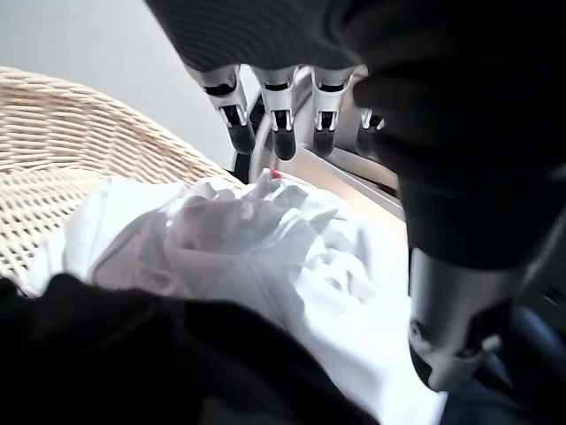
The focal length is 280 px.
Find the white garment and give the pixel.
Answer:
[266, 239]

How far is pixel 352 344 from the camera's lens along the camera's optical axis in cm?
14.1

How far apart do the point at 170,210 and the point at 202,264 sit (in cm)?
5.9

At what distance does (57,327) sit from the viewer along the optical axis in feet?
0.31

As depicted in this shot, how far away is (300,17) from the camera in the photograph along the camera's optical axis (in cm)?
6.3

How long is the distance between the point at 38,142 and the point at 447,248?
0.31 m

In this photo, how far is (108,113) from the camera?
26.1cm

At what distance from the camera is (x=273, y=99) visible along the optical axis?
157 mm

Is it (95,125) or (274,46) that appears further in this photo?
(95,125)

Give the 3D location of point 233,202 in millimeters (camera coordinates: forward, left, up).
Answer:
(199, 40, 19)

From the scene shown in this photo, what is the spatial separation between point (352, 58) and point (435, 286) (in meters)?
0.07

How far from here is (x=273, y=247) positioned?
0.577ft

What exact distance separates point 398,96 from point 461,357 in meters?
0.08

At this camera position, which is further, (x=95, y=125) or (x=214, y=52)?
(x=95, y=125)

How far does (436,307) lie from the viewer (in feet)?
0.29

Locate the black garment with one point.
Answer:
[133,363]

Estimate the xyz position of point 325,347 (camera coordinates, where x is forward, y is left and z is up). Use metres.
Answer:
(0.137, -0.018, -0.059)

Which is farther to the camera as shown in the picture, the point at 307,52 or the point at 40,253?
the point at 40,253

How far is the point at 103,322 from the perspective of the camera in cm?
10.1
